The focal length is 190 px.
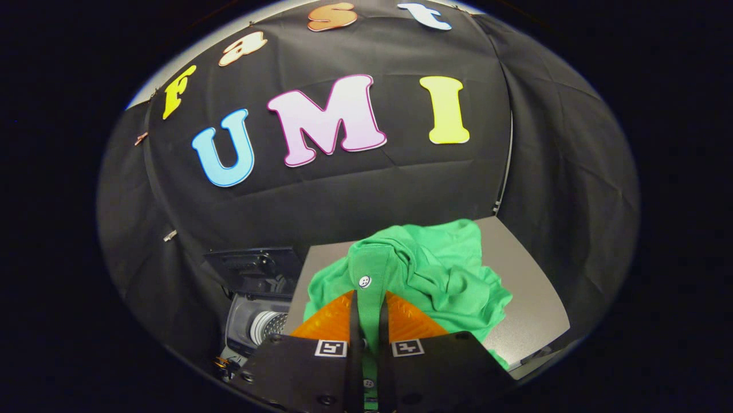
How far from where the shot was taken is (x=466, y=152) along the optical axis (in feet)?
1.980

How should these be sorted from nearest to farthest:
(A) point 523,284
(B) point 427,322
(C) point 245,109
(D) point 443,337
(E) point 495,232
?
1. (D) point 443,337
2. (B) point 427,322
3. (A) point 523,284
4. (E) point 495,232
5. (C) point 245,109

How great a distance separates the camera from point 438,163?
62.7 centimetres

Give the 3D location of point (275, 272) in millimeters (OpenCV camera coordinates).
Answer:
(-246, 170, 415)

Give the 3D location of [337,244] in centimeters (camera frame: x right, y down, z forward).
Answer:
(-6.7, 6.6, 35.5)

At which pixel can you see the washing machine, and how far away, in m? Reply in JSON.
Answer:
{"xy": [252, 304], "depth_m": 0.481}

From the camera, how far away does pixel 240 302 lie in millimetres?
466

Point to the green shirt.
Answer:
(436, 269)

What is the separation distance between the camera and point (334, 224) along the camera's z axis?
0.739 m

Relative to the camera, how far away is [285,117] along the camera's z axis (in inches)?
19.72

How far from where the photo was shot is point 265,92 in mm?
431

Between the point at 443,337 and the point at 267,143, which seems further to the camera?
the point at 267,143

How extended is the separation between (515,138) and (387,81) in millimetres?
563

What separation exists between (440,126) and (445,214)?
1.349 feet

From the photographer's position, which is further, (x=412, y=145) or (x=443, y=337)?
(x=412, y=145)

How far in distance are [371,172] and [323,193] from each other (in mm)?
194

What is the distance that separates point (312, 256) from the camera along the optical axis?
0.335 m

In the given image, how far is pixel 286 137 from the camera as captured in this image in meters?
0.542

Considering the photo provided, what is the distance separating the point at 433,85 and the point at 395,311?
700mm
